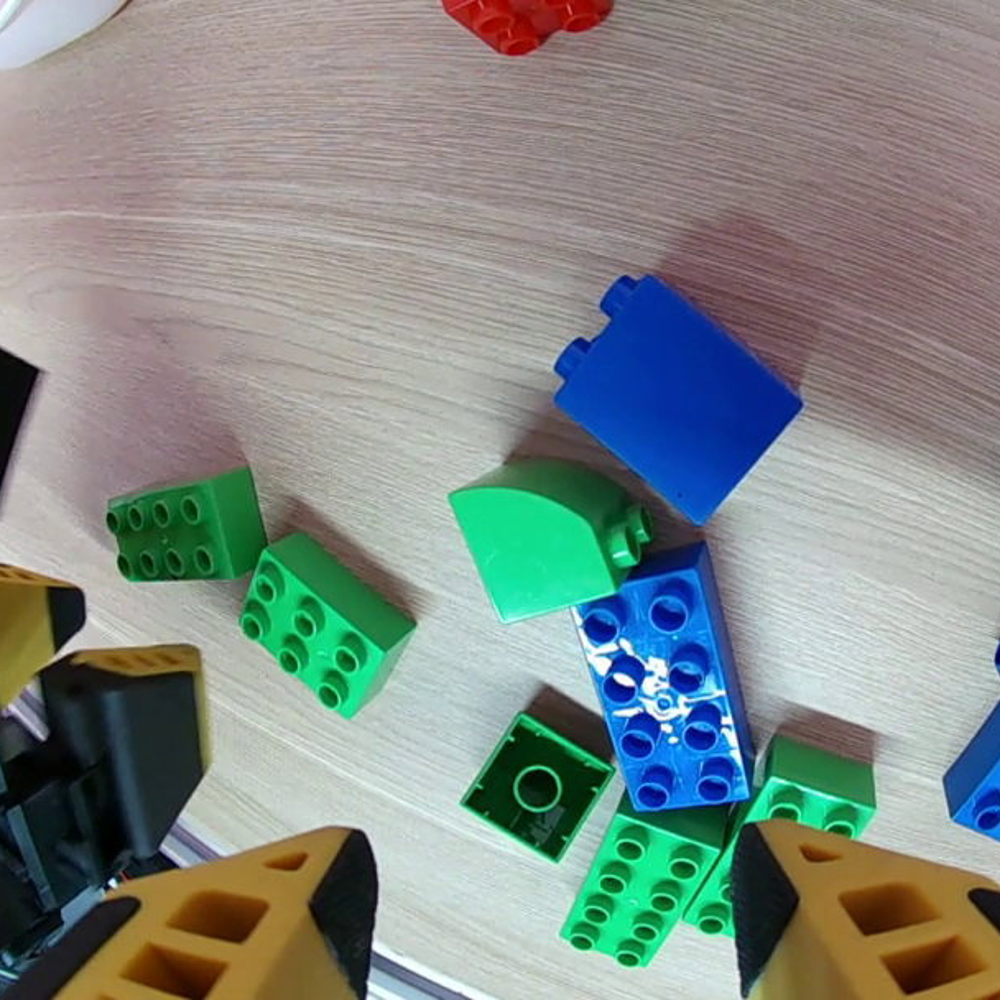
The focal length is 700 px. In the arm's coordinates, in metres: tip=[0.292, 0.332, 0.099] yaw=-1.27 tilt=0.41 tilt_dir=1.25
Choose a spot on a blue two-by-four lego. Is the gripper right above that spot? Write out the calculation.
Blue two-by-four lego: at (662, 676)
Going straight down, the gripper lands at: (657, 658)
Error right in the image ≈ 0.002 m
Error up in the image ≈ -0.005 m
Image right, in the arm's axes = (cos(yaw), sin(yaw)) = (cos(-1.27), sin(-1.27)) = (0.296, -0.955)
Image up, in the arm's axes = (-sin(yaw), cos(yaw)) = (0.955, 0.296)
Move = error right × image right + error up × image up = 0.002 × (0.296, -0.955) + (-0.005) × (0.955, 0.296) = (-0.004, -0.003) m
New position = tip + move = (0.292, 0.332) + (-0.004, -0.003) = (0.288, 0.329) m
Length of the move = √((-0.004)² + (-0.003)²) = 0.005 m
Lined up (within 0.02 m)? 0.005 < 0.02, so yes
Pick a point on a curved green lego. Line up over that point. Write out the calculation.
Curved green lego: at (546, 535)
Going straight down, the gripper lands at: (657, 658)
Error right in the image ≈ -0.022 m
Error up in the image ≈ 0.031 m
Image right, in the arm's axes = (cos(yaw), sin(yaw)) = (cos(-1.27), sin(-1.27)) = (0.296, -0.955)
Image up, in the arm's axes = (-sin(yaw), cos(yaw)) = (0.955, 0.296)
Move = error right × image right + error up × image up = -0.022 × (0.296, -0.955) + 0.031 × (0.955, 0.296) = (0.023, 0.030) m
New position = tip + move = (0.292, 0.332) + (0.023, 0.030) = (0.315, 0.362) m
Length of the move = √(0.023² + 0.030²) = 0.038 m
Lined up already (within 0.02 m)? 0.038 ≥ 0.02, so no
